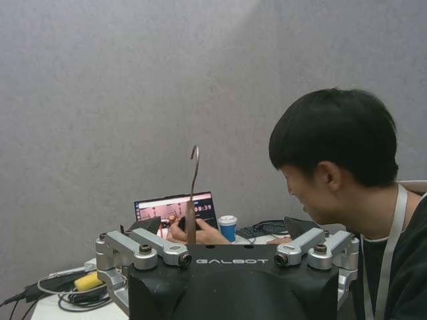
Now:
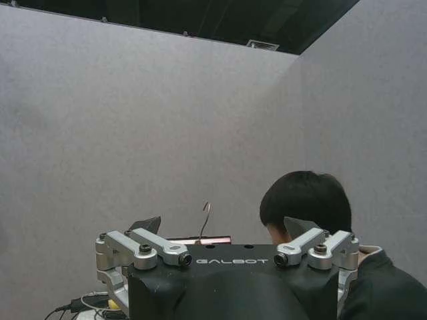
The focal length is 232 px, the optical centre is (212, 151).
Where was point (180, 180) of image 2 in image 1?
[147, 133]
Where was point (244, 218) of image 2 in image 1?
[222, 170]
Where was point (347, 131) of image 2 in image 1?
[332, 63]
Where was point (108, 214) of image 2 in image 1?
[59, 180]
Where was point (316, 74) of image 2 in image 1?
[296, 0]
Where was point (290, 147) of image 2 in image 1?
[266, 90]
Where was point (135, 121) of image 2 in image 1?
[79, 60]
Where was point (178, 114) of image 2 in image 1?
[136, 52]
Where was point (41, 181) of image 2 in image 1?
out of view
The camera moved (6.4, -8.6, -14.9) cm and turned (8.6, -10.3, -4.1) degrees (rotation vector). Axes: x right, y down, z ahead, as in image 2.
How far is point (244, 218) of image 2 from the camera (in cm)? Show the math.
In image 1: (222, 170)
Lens distortion: small
Corrected for the turn = (222, 170) rotated by (-8.6, 10.3, 4.1) degrees = (263, 209)
Disparity in x = 263 - 244 = 19 px
Pixels from centre = 263 - 212 = 51 px
Depth = (focal length · move right - pixels from centre · move ahead) / disparity = (232 · 6.4 - 51 · (-14.9)) / 19 = (1484.8 - (-759.9)) / 19 = 2244.7 / 19 = 118.1 cm
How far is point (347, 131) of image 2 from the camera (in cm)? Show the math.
In image 1: (332, 63)
Lens distortion: small
Corrected for the turn = (332, 63) rotated by (-8.6, 10.3, 4.1) degrees = (389, 104)
Disparity in x = 389 - 347 = 42 px
Pixels from centre = 389 - 212 = 177 px
Depth = (focal length · move right - pixels from centre · move ahead) / disparity = (232 · 6.4 - 177 · (-14.9)) / 42 = (1484.8 - (-2637.3)) / 42 = 4122.1 / 42 = 98.1 cm
